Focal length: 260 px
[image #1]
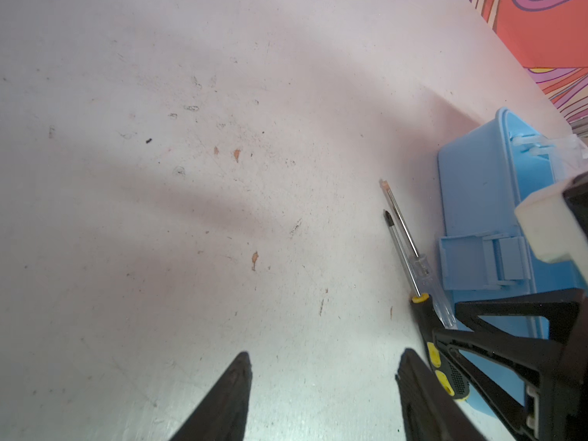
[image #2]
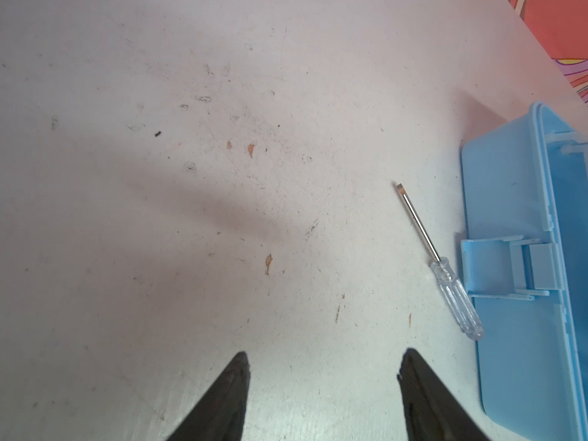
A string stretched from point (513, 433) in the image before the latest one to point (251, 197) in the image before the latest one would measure 8.1 inches.
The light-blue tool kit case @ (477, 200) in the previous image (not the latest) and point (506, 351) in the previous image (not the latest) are 5.3 inches apart.
